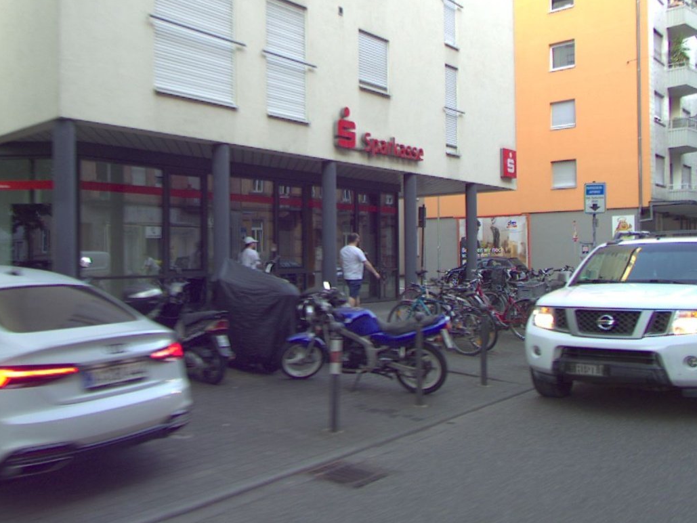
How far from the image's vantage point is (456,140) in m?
18.4

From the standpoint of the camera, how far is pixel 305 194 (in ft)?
61.3

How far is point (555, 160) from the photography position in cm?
3431

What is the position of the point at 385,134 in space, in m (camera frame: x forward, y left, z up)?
(15.61, -0.79, 2.79)

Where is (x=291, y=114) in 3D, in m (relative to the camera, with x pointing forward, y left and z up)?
(12.95, 1.13, 2.74)

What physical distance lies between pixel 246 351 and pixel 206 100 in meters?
4.84

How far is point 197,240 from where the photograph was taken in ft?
46.8

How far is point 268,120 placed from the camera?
12.5 meters

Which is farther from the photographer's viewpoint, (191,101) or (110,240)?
(110,240)

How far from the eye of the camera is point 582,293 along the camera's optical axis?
24.2 feet

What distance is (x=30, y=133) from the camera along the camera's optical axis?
10.4 meters

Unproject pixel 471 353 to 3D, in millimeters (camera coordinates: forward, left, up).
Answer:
(10324, -1735, -1296)

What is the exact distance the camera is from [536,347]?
24.7ft

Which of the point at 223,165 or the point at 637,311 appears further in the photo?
the point at 223,165

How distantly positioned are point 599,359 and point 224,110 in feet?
24.1

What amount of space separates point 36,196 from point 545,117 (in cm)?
2781

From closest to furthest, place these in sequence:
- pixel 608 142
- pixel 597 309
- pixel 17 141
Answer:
pixel 597 309, pixel 17 141, pixel 608 142

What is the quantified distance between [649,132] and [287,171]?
22.0 meters

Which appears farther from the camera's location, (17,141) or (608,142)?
(608,142)

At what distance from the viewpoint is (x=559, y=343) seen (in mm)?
7250

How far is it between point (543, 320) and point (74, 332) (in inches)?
205

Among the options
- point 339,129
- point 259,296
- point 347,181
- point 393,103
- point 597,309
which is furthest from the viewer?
point 347,181

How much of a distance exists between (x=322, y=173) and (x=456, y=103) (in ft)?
19.2
